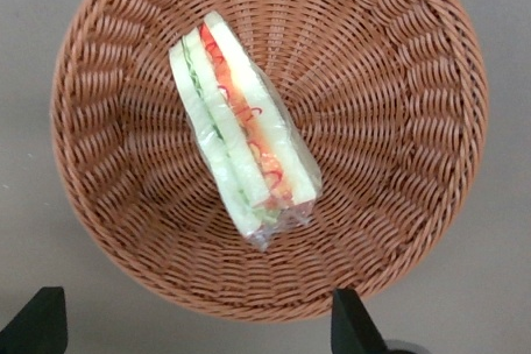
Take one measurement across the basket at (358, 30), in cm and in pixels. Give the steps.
Real size ~ 28.5 cm
Edges: (52, 109), (486, 109)
Size in the image = 486 - 52 = 434 px
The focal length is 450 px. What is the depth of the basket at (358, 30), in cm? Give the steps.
Depth = focal length * real size / size in the image = 450 * 28.5 / 434 = 29.6 cm
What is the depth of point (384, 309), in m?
0.402
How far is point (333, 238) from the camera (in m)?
0.369
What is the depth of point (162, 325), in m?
0.409
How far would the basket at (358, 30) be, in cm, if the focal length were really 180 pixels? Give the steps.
Depth = focal length * real size / size in the image = 180 * 28.5 / 434 = 11.8 cm
